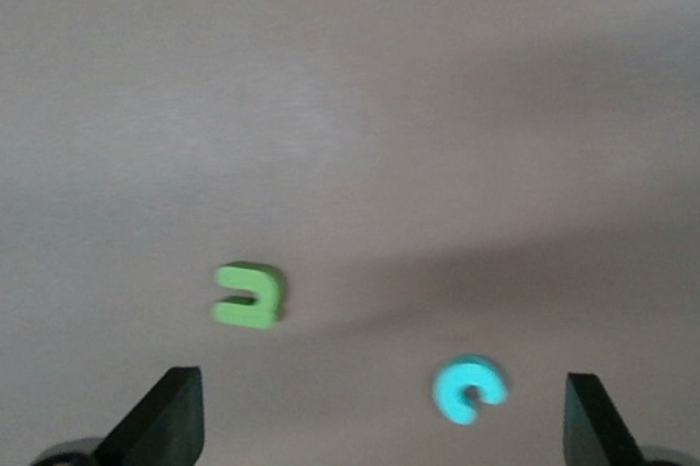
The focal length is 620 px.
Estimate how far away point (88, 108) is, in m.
0.25
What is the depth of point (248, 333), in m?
0.25
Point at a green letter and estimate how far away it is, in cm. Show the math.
Location: (252, 302)
Edge pixels: (247, 324), (250, 264)
Size in the image = √((250 − 247)² + (324 − 264)²) = 60 px
Actual size ≈ 2.5 cm
Depth = focal length × actual size / size in the image = 620 × 2.5 / 60 = 25.8 cm
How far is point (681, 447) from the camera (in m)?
0.25
